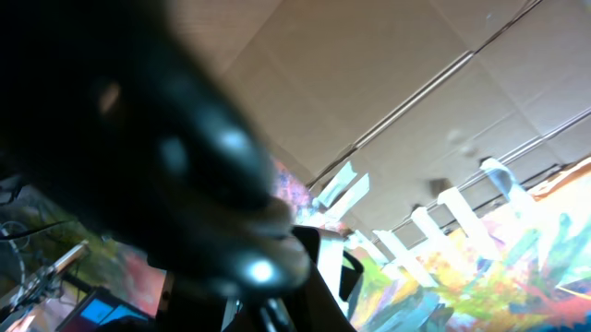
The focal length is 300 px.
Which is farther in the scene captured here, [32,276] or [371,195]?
[32,276]

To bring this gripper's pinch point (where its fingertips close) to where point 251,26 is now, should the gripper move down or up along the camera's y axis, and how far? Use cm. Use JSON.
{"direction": "up", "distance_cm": 37.9}

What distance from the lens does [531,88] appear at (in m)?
0.760

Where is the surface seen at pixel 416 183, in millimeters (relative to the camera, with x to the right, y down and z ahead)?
(375, 55, 940)

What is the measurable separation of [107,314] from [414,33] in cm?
165.2

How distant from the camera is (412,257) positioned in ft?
3.524

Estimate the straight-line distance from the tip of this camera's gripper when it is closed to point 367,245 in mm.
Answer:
1054

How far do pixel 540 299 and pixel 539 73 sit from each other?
81.9 cm

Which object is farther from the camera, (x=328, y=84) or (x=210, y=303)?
(x=328, y=84)

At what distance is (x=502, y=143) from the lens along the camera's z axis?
0.836 m

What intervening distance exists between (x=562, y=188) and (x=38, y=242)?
200.1 cm

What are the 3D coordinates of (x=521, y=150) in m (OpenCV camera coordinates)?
(0.632, -0.044, 0.836)

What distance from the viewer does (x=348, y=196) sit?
1005 mm

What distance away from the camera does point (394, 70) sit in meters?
0.798

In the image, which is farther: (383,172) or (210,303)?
(383,172)

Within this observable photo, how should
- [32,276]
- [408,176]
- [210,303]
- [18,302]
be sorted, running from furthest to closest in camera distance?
[32,276] > [18,302] > [408,176] > [210,303]

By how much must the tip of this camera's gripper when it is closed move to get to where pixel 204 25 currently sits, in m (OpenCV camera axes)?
(-0.156, -0.275, 0.415)

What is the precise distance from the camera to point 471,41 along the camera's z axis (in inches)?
29.00

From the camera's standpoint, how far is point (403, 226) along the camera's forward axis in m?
1.021

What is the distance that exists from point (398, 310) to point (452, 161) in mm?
683

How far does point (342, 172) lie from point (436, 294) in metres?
0.629

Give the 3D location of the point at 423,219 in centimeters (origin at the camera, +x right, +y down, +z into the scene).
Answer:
(42.1, 17.5, 99.2)

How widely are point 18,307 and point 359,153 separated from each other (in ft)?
4.266

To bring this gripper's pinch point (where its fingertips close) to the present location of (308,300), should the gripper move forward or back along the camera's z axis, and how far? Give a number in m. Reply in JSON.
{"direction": "back", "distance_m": 0.029}

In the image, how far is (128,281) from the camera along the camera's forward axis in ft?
4.865

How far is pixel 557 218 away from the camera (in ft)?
2.974

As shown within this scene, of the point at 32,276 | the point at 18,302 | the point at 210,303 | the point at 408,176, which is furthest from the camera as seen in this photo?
the point at 32,276
